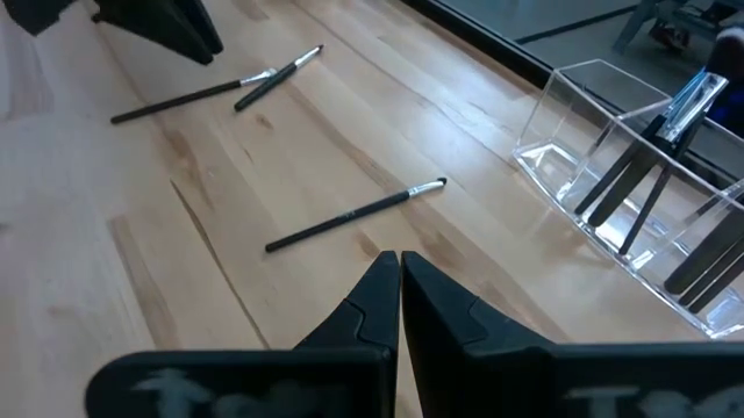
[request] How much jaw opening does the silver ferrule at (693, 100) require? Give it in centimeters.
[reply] 1.9 centimeters
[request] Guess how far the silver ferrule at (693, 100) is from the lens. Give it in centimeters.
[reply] 23.9 centimeters
